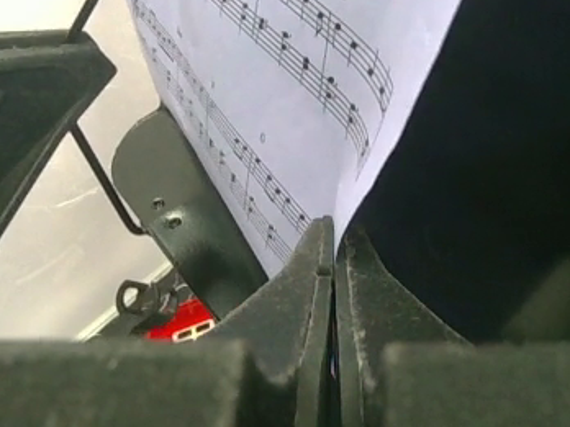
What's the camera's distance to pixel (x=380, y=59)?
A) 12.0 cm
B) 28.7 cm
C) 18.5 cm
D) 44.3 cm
A
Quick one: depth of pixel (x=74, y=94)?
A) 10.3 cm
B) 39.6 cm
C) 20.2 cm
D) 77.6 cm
C
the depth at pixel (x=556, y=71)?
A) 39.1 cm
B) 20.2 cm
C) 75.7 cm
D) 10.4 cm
D
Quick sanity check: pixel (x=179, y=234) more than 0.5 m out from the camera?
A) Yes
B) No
B
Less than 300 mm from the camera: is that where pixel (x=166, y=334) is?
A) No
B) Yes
A
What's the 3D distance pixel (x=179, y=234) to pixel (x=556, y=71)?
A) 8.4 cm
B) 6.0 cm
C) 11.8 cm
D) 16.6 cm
D
